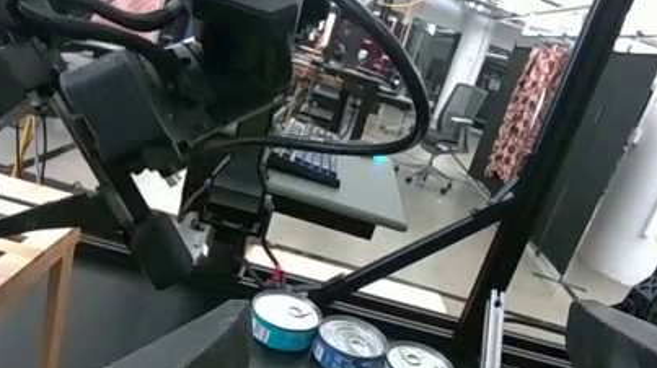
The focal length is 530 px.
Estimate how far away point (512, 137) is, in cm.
506.9
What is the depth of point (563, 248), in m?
3.857
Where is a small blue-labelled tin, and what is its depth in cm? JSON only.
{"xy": [286, 315], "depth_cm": 63.1}
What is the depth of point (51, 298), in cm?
39.4
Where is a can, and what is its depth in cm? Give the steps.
Pixel: (351, 344)
Endpoints: (317, 337), (380, 358)
Size in pixels = sqrt((380 - 317)**2 + (358 - 337)**2) = 66 px
Actual size ~ 7.7 cm
Distance = focal length * actual size / size in pixels = 530 * 7.7 / 66 = 61.8 cm
